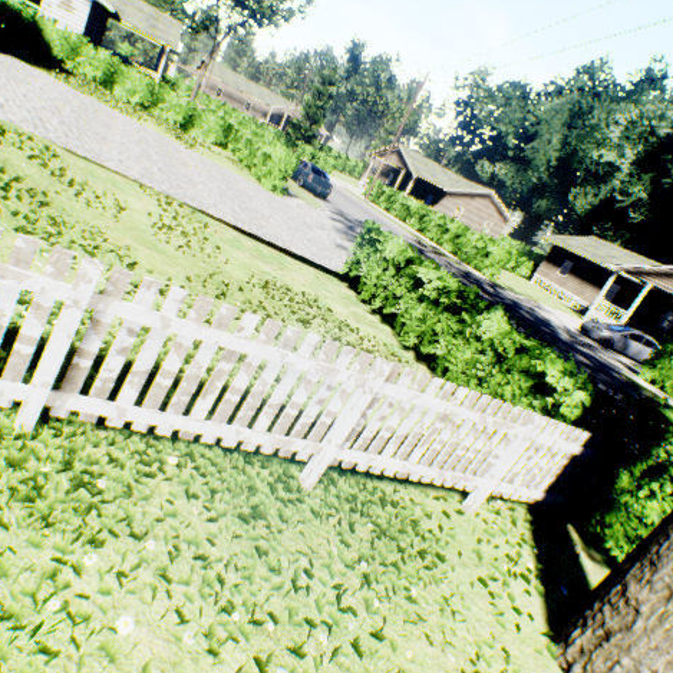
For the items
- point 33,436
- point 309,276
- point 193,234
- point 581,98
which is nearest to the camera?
point 33,436

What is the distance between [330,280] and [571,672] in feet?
32.1

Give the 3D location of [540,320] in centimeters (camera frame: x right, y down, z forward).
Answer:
(1054, -95, 2402)

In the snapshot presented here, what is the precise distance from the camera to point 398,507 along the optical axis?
208 inches

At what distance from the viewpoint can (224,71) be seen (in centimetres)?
7123

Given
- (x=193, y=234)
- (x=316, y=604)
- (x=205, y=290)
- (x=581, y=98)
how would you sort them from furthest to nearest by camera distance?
1. (x=581, y=98)
2. (x=193, y=234)
3. (x=205, y=290)
4. (x=316, y=604)

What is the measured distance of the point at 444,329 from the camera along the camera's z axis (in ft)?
33.0

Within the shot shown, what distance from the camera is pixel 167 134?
19.1 m

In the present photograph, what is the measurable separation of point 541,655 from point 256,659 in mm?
2957

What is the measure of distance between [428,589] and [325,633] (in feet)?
4.62

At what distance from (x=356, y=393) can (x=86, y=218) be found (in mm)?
5284

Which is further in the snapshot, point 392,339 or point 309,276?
point 309,276

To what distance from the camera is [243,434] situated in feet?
13.1

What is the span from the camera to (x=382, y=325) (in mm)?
11167

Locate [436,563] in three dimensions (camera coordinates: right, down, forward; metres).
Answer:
(0.98, 2.19, 4.78)

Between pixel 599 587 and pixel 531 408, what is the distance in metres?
3.32

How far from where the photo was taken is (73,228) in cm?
616

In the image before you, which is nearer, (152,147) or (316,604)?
(316,604)

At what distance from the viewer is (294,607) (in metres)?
3.35

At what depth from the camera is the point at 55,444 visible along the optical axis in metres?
3.24

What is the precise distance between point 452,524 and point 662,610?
2033 millimetres

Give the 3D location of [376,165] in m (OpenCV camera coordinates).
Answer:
(5.80, -24.84, 64.10)

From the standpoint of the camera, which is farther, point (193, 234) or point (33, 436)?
point (193, 234)
